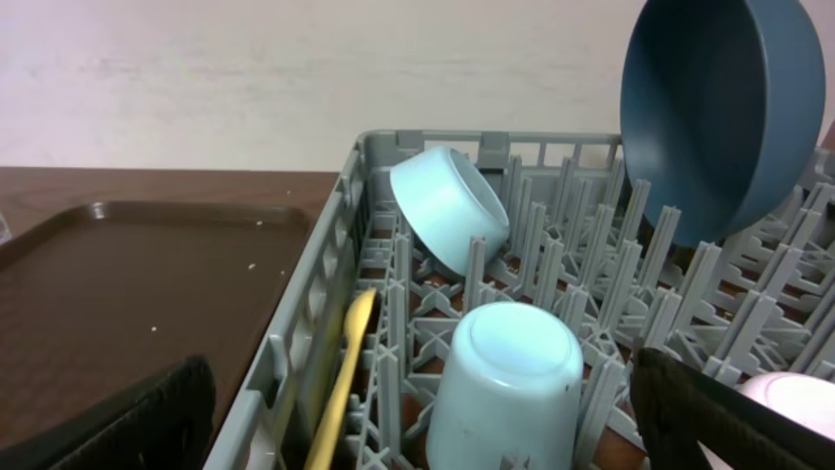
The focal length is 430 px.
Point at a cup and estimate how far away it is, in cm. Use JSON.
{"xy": [502, 424], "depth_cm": 17.3}
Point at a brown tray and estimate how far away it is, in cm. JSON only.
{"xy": [144, 282], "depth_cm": 38.6}
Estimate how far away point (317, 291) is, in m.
0.271
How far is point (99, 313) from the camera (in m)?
0.349
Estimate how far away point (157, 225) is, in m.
0.479
